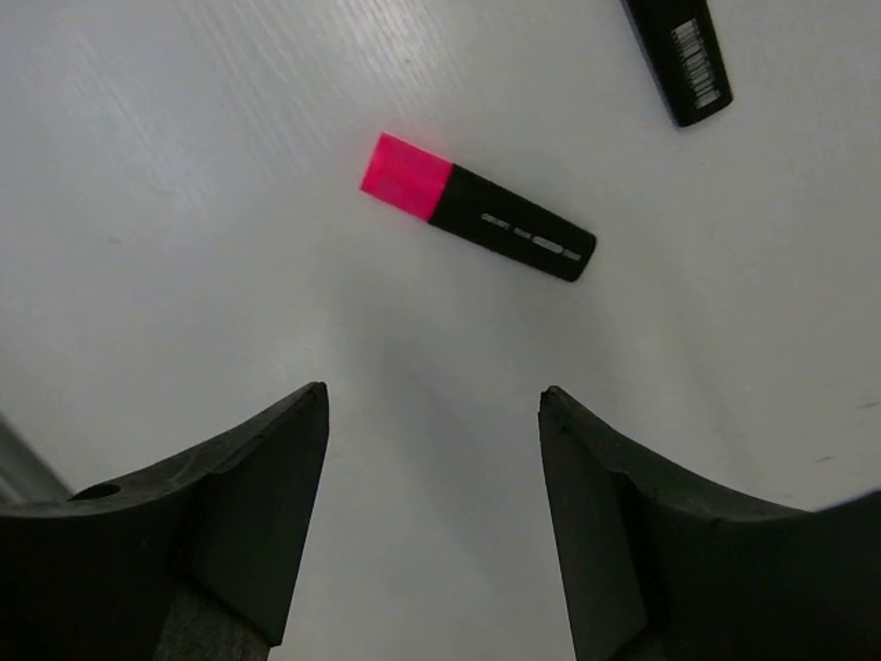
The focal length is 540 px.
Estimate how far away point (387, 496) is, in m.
0.296
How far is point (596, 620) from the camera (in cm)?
8.8
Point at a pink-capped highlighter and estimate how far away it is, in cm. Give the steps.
Pixel: (408, 178)
Endpoints: (372, 160), (587, 263)
Apparent size = √((587 - 372)² + (263 - 160)²) = 238 px
Actual size ≈ 10.3 cm
Depth = focal length · actual size / apparent size = 540 · 10.3 / 238 = 23.4 cm
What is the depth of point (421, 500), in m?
0.297
